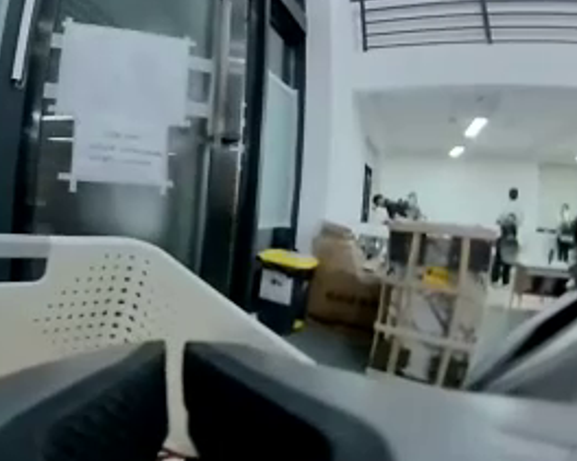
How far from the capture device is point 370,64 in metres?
3.914

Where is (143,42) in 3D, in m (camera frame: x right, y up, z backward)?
(-0.563, 0.785, -1.130)

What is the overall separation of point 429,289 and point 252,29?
1.992 metres

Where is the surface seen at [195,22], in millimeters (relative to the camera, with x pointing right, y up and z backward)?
(-410, 1046, -1413)

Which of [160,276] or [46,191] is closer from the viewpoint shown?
[160,276]

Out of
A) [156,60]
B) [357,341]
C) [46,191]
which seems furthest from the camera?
[357,341]

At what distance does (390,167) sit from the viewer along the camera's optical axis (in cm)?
548.3

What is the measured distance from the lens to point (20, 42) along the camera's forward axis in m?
0.609

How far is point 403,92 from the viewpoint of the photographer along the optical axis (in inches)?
156.69

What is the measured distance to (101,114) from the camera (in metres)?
1.014

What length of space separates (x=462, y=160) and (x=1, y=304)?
19.364ft

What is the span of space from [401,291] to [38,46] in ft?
6.731

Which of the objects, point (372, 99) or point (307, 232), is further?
point (372, 99)

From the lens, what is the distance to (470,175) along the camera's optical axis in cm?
517.0

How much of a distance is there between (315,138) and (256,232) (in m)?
1.226

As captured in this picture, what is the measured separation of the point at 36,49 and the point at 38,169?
0.391 metres

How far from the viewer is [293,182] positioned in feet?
10.311

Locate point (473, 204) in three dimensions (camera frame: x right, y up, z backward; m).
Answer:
(2.871, 0.329, -5.192)

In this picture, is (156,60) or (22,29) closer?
(22,29)

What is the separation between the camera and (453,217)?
528.1 centimetres

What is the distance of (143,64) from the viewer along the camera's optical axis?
3.778ft

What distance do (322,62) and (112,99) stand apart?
2.424m

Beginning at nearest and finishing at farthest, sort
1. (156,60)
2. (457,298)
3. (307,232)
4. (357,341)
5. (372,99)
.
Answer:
(156,60) < (457,298) < (357,341) < (307,232) < (372,99)
